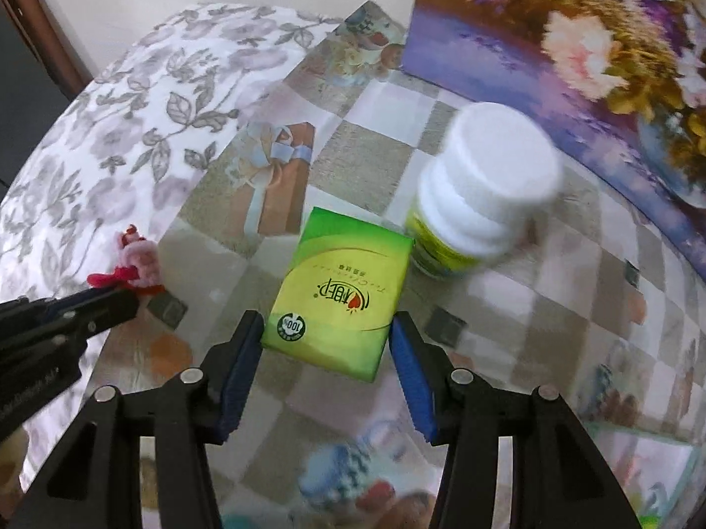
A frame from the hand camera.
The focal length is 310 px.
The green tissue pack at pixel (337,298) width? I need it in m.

roughly 0.043 metres

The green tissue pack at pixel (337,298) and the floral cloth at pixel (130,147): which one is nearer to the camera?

The green tissue pack is nearer the lens.

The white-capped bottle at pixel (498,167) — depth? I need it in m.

The camera is 0.095 metres from the white-capped bottle at pixel (498,167).

